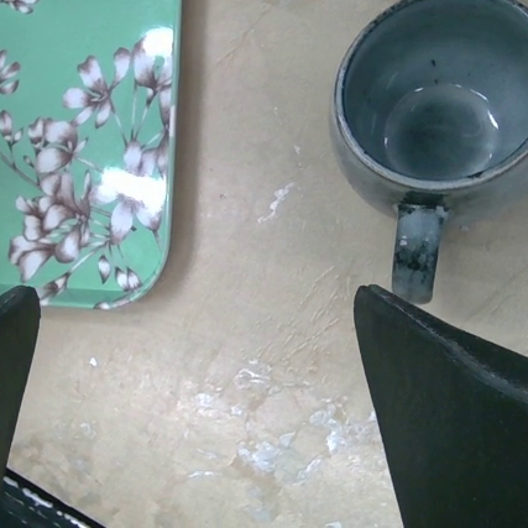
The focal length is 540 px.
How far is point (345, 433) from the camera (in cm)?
29.0
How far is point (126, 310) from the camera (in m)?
0.349
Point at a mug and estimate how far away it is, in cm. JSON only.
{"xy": [448, 89], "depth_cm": 27.1}
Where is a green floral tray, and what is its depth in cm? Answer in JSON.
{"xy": [47, 85], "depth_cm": 38.4}
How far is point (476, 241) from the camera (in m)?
0.272
